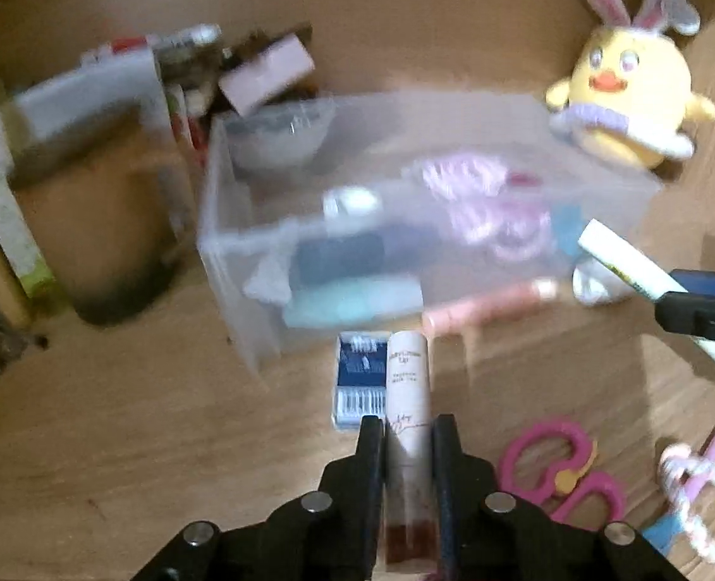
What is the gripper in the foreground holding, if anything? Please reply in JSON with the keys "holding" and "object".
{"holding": true, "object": "slim pale tube with a dark reddish-brown end"}
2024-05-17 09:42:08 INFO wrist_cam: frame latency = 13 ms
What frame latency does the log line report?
13 ms
what's the real distance the blue-white small box seen at 357,384 to the peach tube seen at 487,308
Round it.
Around 3 inches.
Looking at this photo, what's the depth of the beige lip-gloss tube seen at 408,403? Round it.
Around 5 inches.
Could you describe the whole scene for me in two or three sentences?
A black gripper is at work over a wooden surface, in front of a clear plastic bin with assorted small items inside. A yellow plush chick with bunny ears sits at the back right, and a brownish container stands on the left. Pink-handled scissors and a braided cord lie on the right, where another dark gripper tip holds a white stick-like item.
For this image, determine the depth of the peach tube seen at 487,308. Round it.
Around 8 inches.
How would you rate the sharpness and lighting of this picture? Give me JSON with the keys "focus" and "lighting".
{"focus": "soft, with noticeable blur in the background", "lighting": "warm and uneven, with some shadows"}
